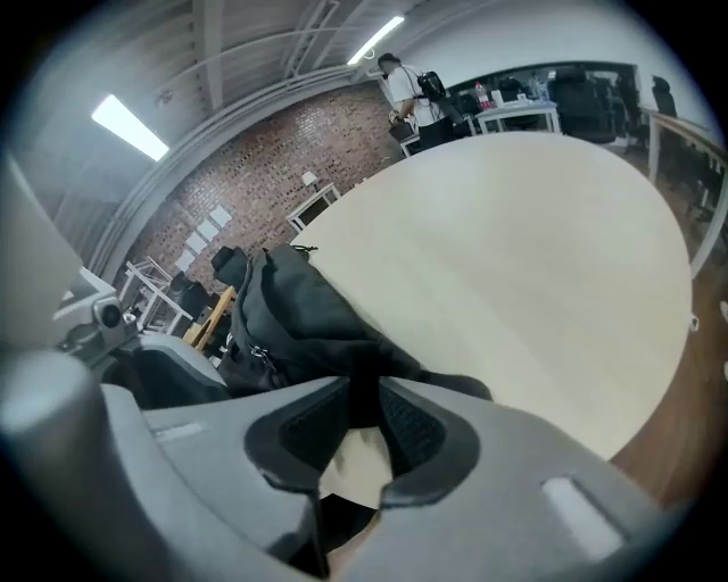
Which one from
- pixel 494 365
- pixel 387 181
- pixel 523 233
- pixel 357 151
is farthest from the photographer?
pixel 357 151

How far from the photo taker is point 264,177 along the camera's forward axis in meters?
2.150

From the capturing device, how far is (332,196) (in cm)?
283.3

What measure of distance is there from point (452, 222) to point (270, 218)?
297.1 centimetres

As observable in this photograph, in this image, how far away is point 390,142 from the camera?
3.148m

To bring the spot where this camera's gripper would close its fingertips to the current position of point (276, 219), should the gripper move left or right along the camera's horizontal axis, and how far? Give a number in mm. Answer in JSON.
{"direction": "left", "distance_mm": 1493}

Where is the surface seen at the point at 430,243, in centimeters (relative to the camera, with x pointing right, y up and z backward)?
(8.2, 6.3, -21.8)

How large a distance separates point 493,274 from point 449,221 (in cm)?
12.2

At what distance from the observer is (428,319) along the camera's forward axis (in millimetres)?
152

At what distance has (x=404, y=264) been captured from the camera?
22.1 cm

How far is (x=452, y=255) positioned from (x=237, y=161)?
10.686ft

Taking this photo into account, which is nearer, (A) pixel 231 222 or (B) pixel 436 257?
(B) pixel 436 257

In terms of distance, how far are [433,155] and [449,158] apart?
13.9 cm

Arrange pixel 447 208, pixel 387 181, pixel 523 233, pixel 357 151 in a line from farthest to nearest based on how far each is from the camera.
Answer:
1. pixel 357 151
2. pixel 387 181
3. pixel 447 208
4. pixel 523 233

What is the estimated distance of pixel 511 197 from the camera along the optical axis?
0.611 ft

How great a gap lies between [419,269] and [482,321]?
3.81 inches

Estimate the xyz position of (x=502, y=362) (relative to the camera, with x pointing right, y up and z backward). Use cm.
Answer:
(9.3, -5.0, -9.7)

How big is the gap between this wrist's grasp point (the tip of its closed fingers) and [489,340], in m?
0.099

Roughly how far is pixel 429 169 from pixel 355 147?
3466mm

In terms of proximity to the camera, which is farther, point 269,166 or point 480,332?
point 269,166

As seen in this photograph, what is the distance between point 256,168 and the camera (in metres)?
2.031

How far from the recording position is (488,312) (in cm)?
12.5

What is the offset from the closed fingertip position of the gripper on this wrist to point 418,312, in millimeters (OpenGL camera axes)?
(55, 32, -58)

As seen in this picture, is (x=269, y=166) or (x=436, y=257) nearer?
(x=436, y=257)

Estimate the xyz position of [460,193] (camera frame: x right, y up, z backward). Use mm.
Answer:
(161, 172, -258)

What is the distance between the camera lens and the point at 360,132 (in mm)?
2715
